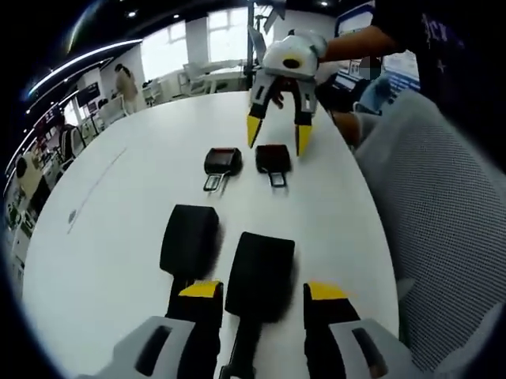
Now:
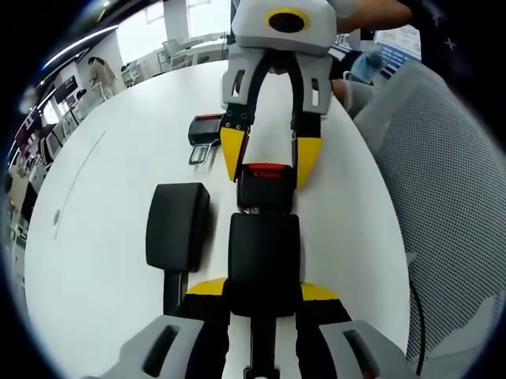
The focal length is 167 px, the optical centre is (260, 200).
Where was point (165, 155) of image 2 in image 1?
[182, 179]
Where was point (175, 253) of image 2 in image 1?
[186, 261]
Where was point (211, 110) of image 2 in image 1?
[225, 143]
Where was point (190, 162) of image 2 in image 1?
[205, 188]
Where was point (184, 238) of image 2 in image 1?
[195, 250]
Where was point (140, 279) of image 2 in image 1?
[150, 282]
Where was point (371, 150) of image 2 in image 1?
[369, 182]
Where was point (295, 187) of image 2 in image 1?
moved
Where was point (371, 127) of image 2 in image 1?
[369, 160]
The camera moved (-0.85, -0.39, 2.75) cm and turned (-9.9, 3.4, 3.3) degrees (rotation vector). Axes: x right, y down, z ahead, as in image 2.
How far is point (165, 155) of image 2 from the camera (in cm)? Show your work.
Match in image 1: (182, 179)
Lens distortion: too large to triangulate
Depth ~ 19.8 cm
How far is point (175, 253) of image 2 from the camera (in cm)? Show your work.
Match in image 1: (186, 261)
Lens distortion: too large to triangulate
Depth ~ 11.3 cm
